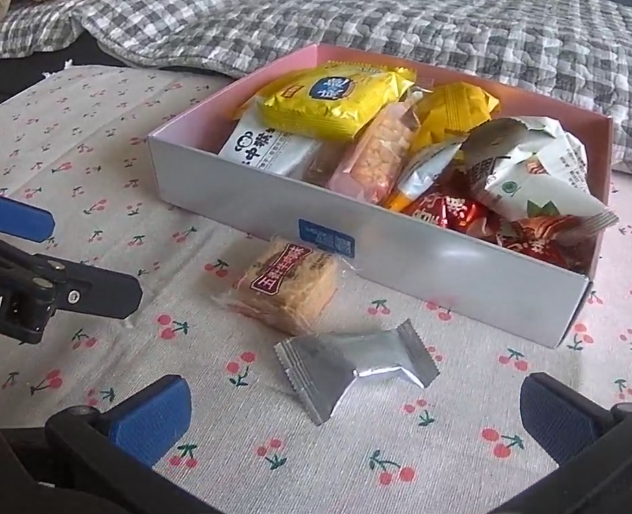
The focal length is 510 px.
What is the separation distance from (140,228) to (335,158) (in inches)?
5.05

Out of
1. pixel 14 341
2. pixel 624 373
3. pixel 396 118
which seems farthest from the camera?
pixel 396 118

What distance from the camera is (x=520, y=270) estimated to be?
206mm

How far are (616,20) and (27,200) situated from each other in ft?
2.236

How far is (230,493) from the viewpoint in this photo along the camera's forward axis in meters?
0.169

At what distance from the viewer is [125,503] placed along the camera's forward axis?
0.206 ft

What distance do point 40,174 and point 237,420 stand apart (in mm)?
285

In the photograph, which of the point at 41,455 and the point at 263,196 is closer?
the point at 41,455

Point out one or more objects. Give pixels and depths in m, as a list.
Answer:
- brown biscuit pack (288,284): 0.224 m

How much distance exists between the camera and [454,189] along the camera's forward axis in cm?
24.9

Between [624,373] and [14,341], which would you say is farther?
[14,341]

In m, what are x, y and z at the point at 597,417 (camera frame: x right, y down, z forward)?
(0.055, 0.032, 0.087)

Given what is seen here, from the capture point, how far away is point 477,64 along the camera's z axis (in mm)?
391

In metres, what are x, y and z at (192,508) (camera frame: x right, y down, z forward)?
(-0.017, 0.034, 0.061)

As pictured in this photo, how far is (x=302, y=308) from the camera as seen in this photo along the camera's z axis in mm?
220

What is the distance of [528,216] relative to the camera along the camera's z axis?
0.715ft

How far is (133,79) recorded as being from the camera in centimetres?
50.4

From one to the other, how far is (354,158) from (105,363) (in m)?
0.155
